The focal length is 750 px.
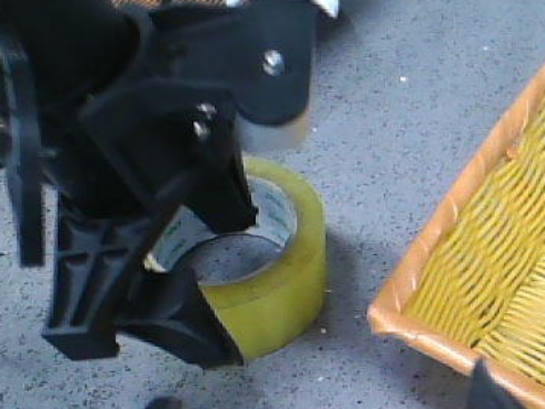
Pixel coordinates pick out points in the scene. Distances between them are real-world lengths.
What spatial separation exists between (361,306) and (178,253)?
0.113 m

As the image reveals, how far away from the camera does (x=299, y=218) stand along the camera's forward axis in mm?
394

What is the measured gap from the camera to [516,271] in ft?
1.264

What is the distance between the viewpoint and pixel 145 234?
273mm

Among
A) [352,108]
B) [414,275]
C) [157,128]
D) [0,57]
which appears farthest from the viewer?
[352,108]

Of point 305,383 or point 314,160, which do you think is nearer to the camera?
point 305,383

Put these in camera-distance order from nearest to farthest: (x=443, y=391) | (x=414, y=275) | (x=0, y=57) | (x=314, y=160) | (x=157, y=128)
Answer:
(x=0, y=57)
(x=157, y=128)
(x=414, y=275)
(x=443, y=391)
(x=314, y=160)

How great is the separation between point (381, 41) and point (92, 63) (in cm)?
37.5

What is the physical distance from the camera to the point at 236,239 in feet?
1.484

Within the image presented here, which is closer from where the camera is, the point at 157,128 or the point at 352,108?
the point at 157,128

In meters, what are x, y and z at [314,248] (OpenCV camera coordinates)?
(0.021, 0.022, 0.379)

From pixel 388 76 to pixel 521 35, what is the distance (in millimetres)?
113

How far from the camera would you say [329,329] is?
15.73 inches

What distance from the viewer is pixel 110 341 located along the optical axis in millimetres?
259

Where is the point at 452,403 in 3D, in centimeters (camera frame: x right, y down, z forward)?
(8.8, 9.8, 35.9)

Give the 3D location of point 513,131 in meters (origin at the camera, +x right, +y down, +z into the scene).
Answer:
(0.132, -0.040, 0.407)

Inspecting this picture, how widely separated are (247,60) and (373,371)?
0.197 m

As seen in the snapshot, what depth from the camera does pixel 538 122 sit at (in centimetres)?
42.4

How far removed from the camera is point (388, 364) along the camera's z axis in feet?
1.243

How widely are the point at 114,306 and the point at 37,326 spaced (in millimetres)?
176

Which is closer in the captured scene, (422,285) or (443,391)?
(422,285)

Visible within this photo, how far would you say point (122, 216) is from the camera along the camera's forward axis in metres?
0.280

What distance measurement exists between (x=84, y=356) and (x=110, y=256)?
0.119ft
